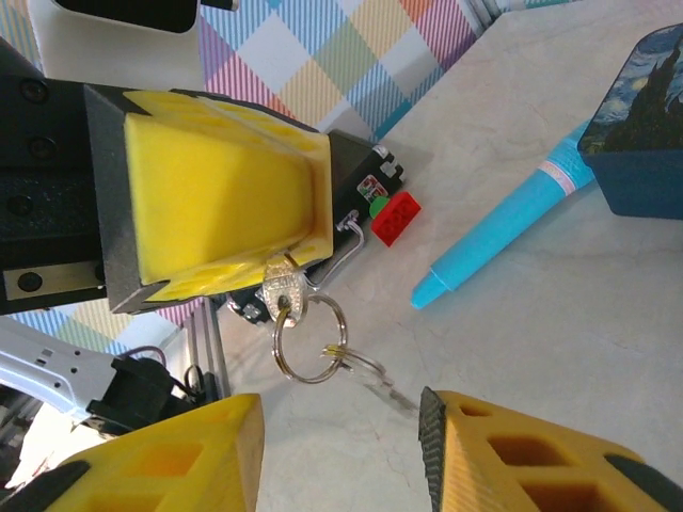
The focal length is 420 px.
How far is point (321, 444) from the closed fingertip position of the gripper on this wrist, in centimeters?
33.7

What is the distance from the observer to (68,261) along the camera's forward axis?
0.129m

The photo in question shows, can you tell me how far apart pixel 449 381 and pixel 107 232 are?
1.014 feet

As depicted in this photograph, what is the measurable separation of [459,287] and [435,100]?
386mm

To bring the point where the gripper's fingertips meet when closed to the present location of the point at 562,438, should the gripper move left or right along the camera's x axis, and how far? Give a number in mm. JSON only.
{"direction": "right", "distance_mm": 35}

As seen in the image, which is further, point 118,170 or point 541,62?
point 541,62

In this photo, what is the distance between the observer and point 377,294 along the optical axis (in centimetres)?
47.6

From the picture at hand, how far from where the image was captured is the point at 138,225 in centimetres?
8.1

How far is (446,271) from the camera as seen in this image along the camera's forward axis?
0.380 meters

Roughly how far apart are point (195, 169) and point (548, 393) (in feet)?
0.972

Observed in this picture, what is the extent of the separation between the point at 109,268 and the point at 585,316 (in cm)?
31.5

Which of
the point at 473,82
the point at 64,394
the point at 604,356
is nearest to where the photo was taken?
the point at 604,356

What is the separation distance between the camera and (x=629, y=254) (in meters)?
0.311

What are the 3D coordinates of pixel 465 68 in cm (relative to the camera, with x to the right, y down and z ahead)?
(20.5, -30.0, 66.2)

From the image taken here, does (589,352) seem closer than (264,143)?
No

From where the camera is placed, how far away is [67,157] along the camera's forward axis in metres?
0.118

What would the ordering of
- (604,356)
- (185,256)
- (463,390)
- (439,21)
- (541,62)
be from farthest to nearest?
(439,21)
(541,62)
(463,390)
(604,356)
(185,256)

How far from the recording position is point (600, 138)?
296 millimetres

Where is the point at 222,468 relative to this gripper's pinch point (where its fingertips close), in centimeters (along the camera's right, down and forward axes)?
(-1.9, -0.3, -2.9)

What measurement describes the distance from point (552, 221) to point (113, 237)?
0.373m

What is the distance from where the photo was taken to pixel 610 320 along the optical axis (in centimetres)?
29.1

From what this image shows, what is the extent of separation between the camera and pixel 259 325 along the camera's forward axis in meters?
0.606

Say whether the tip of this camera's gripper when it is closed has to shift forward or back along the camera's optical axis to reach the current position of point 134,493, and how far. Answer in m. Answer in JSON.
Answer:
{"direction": "back", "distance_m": 0.034}

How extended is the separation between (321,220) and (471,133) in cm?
51.2

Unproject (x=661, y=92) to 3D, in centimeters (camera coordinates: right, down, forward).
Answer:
(22.1, -11.3, 28.4)

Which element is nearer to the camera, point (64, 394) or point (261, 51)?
point (64, 394)

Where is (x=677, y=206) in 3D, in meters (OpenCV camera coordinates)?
(0.238, -0.036, 0.291)
